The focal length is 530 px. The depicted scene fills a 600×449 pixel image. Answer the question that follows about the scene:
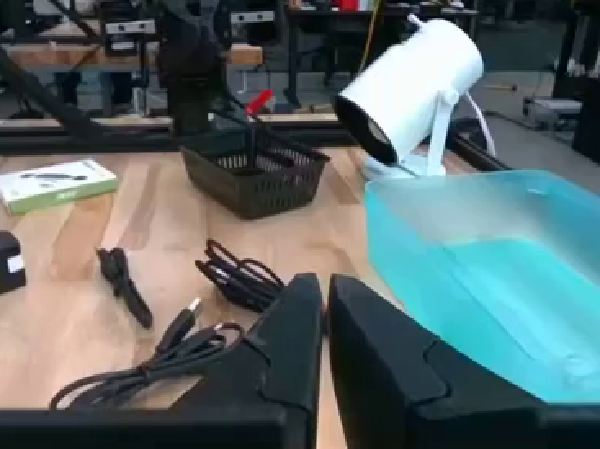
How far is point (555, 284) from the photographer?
1.480 ft

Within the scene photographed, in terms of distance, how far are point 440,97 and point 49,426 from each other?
592mm

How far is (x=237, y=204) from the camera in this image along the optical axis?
0.530 metres

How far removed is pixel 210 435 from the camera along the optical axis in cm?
3.4

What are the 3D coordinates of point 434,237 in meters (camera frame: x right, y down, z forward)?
(0.121, 0.012, 0.490)

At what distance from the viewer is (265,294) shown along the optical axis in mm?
387

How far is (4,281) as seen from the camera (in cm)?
39.8

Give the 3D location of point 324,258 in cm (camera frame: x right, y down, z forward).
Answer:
(2.1, 3.0, 47.0)

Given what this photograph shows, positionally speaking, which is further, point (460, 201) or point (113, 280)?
point (460, 201)

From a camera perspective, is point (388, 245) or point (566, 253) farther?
point (566, 253)

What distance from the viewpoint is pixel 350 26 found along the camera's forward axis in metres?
3.901

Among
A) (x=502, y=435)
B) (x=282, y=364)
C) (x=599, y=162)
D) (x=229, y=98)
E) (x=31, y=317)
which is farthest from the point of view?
(x=599, y=162)

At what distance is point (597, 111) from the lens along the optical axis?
3222 millimetres

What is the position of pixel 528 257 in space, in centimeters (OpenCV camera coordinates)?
(20.7, 2.9, 48.9)

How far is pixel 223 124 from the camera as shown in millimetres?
739

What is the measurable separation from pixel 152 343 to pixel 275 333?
302mm

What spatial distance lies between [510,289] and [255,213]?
0.242 metres

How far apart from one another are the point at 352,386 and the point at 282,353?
0.072 ft

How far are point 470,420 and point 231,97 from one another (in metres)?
0.712

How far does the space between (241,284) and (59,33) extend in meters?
1.723

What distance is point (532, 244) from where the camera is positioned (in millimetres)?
507

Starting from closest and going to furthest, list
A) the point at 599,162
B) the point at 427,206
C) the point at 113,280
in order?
the point at 113,280
the point at 427,206
the point at 599,162

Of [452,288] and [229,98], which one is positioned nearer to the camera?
[452,288]
